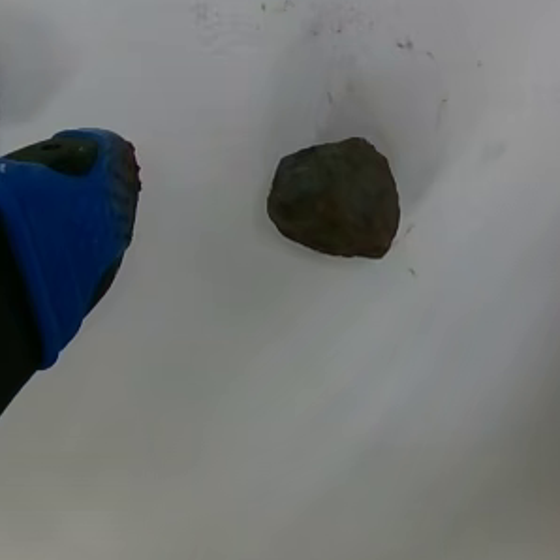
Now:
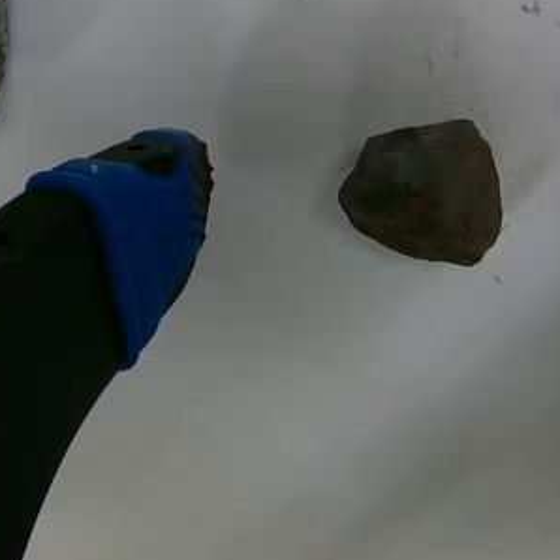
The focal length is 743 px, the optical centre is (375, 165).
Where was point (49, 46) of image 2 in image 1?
[25, 107]
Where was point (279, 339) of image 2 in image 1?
[233, 338]
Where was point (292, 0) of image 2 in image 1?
[214, 56]
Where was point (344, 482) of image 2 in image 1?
[304, 463]
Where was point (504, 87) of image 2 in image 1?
[392, 110]
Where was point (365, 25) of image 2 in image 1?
[274, 70]
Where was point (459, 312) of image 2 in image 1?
[382, 302]
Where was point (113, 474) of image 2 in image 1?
[104, 472]
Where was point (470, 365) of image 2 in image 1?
[398, 348]
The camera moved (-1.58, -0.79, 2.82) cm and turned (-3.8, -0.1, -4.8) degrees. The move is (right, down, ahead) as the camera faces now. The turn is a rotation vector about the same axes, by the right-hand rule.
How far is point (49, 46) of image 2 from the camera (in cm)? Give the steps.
Match in image 1: (25, 107)
Lens distortion: small
Without the rotation = (25, 107) rotated by (3.8, 0.1, 4.8) degrees = (32, 28)
Disparity in y = 28 - 46 = -18 px
Pixels from centre = 28 - 165 = -137 px
Depth = (focal length * move down - pixels from centre * move ahead) / disparity = (743 * (-0.79) - (-137) * 2.82) / (-18) = (-586.97 - (-386.34)) / (-18) = -200.63 / (-18) = 11.1 cm
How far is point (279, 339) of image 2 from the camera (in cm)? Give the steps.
Match in image 1: (233, 338)
Lens distortion: small
Without the rotation = (233, 338) rotated by (3.8, 0.1, 4.8) degrees = (224, 275)
Disparity in y = 275 - 339 = -64 px
Pixels from centre = 275 - 165 = 110 px
Depth = (focal length * move down - pixels from centre * move ahead) / disparity = (743 * (-0.79) - 110 * 2.82) / (-64) = (-586.97 - 310.2) / (-64) = -897.17 / (-64) = 14.0 cm
